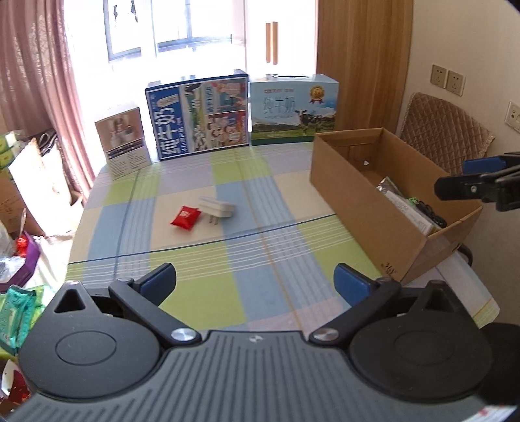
narrower than 2 centimeters, the red packet at (185, 217)? (Y/N) Answer: N
Farther one, the cardboard box at (364, 208) or the red packet at (185, 217)? Answer: red packet
Checking: how far is the white plug adapter at (216, 208) from my camera right now, in cm? Leave out the unit. Answer: 44.8
Looking at this photo, is the long white carton at (411, 211) or the blue milk carton at (198, 118) farther from where the picture was taken? Answer: blue milk carton
What distance is the cow-picture milk carton at (292, 110) from the camera at, in cm? Leave out the unit. Answer: 67.7
